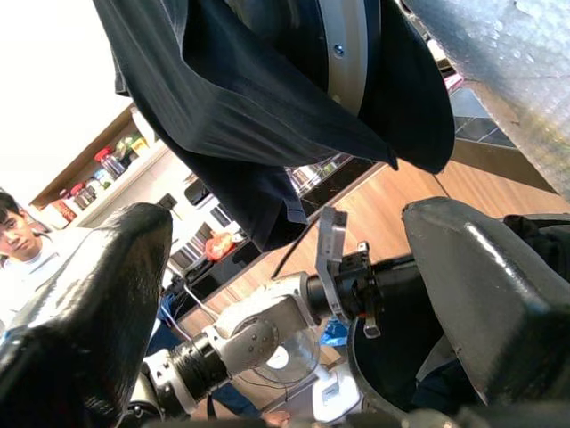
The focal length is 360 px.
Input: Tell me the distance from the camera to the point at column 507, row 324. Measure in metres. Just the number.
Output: 0.062
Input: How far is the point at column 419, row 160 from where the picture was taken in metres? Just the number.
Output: 0.348
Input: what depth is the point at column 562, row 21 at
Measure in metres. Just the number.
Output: 0.172
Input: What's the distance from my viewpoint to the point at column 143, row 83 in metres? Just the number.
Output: 0.508
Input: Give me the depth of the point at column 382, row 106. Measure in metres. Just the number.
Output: 0.365
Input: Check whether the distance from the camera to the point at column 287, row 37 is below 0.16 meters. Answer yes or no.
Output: No
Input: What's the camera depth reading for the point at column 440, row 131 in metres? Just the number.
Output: 0.345
